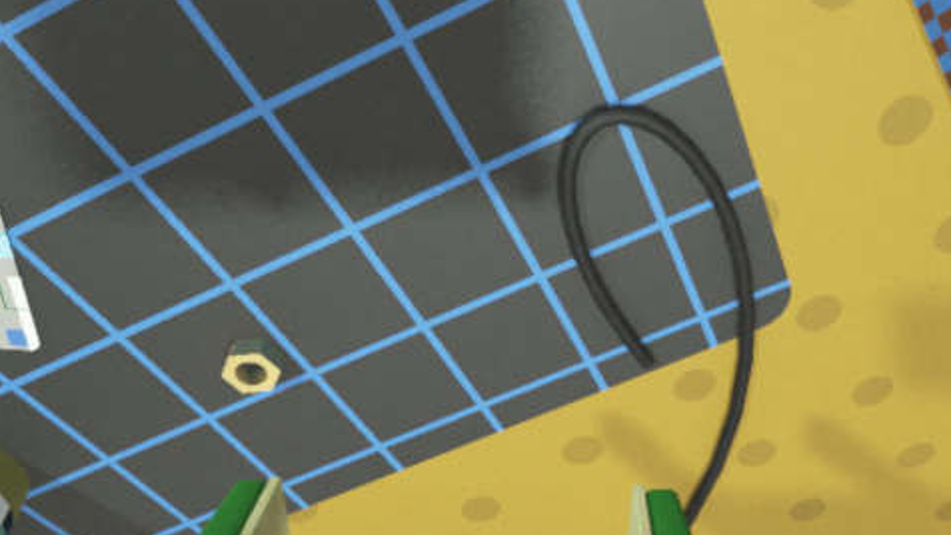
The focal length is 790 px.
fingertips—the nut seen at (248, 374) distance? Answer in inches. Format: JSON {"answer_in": 5.7}
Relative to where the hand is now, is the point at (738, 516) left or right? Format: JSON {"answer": "right"}
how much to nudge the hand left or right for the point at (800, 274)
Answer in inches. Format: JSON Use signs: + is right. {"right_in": 3.9}
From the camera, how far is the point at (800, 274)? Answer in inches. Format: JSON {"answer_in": 10.5}
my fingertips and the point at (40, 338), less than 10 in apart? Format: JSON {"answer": true}
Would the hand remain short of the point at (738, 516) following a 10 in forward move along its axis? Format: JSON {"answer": false}
